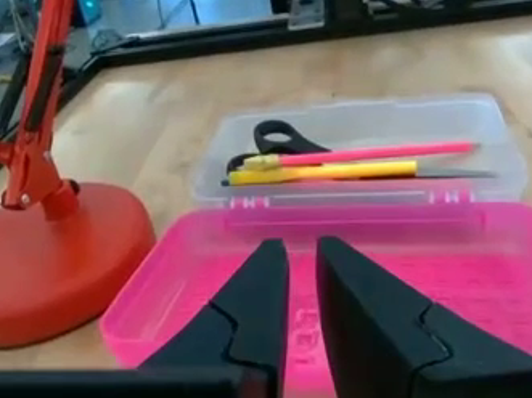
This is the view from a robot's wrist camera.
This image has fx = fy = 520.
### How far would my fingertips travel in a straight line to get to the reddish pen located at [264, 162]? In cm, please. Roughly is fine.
26

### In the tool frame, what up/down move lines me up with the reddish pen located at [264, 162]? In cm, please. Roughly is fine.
7 down

